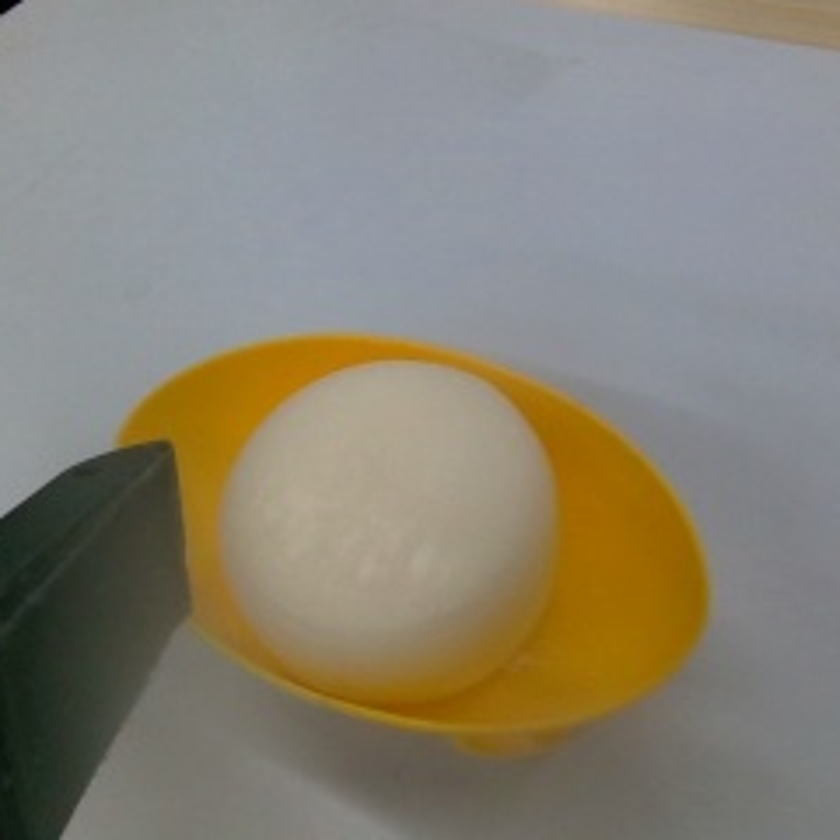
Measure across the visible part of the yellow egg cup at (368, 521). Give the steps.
Physical size: about 12.6 cm
Edge pixels: (121, 439), (699, 632)
Apparent size = sqrt((699 - 121)^2 + (632 - 439)^2) = 609 px
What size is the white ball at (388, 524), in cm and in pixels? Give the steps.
Physical size: about 6.6 cm
Edge pixels: (388, 362), (388, 701)
Apparent size = 701 - 362 = 339 px
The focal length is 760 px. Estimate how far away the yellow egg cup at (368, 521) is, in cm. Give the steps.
Distance from the camera = focal length * physical size / apparent size = 760 * 12.6 / 609 = 15.7 cm
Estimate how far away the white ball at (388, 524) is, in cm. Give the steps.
Distance from the camera = focal length * physical size / apparent size = 760 * 6.6 / 339 = 14.8 cm
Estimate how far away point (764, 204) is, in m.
0.248
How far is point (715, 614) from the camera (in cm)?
18.0
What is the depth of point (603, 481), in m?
0.152
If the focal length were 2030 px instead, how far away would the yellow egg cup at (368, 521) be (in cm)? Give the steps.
Distance from the camera = focal length * physical size / apparent size = 2030 * 12.6 / 609 = 42.0 cm
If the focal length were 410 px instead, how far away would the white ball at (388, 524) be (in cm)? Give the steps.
Distance from the camera = focal length * physical size / apparent size = 410 * 6.6 / 339 = 8.0 cm
